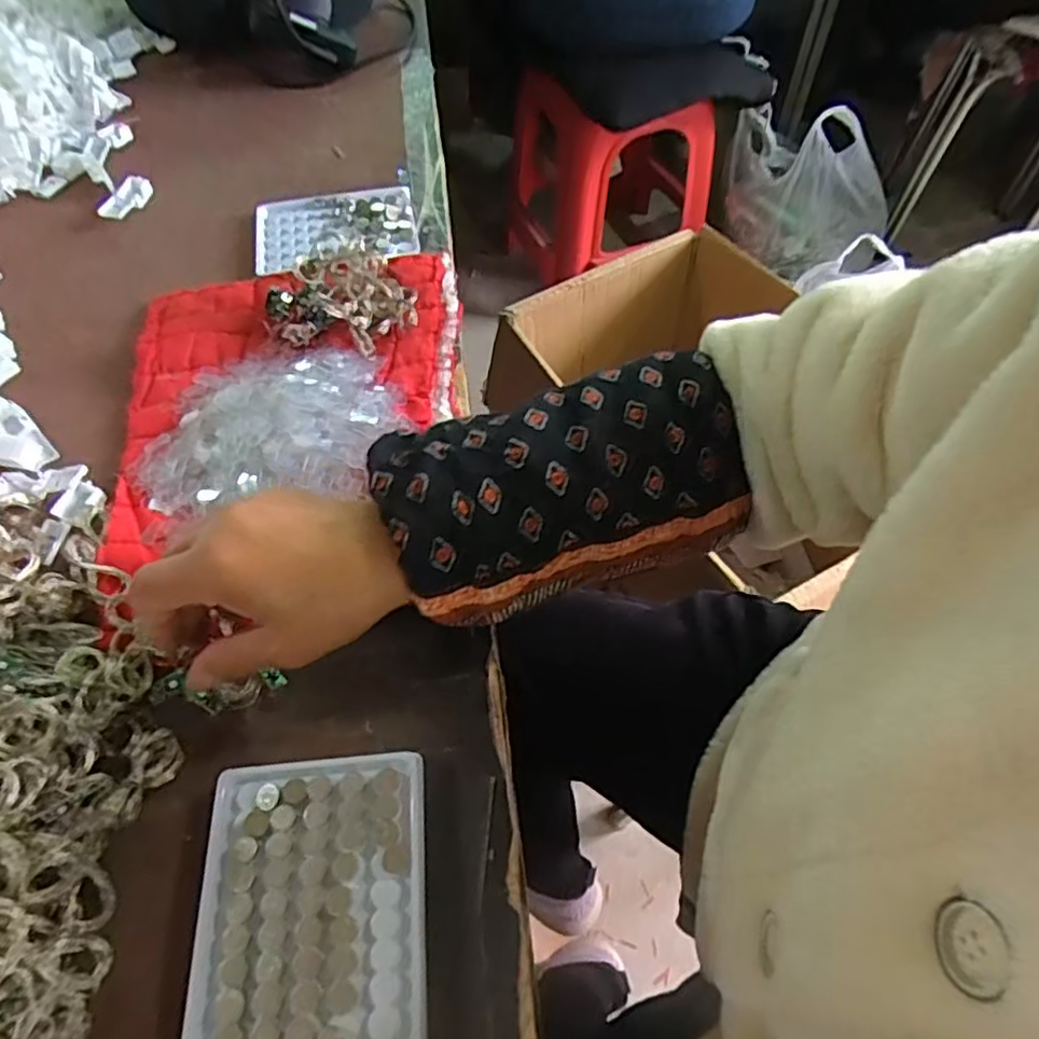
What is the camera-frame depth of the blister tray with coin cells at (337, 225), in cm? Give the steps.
Edges: (254, 241), (414, 218)
Physical size across the view ≈ 13.4 cm
Apparent size = √((414 - 254)² + (241 - 218)²) = 162 px
Focal length ≈ 670 px
Distance = focal length · physical size / apparent size = 670 · 13.4 / 162 = 55.4 cm
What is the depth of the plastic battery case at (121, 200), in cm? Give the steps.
Edges: (147, 178), (108, 219)
Physical size across the view ≈ 4.9 cm
Apparent size = √((147 - 108)² + (219 - 178)²) = 57 px
Distance = focal length · physical size / apparent size = 670 · 4.9 / 57 = 57.6 cm
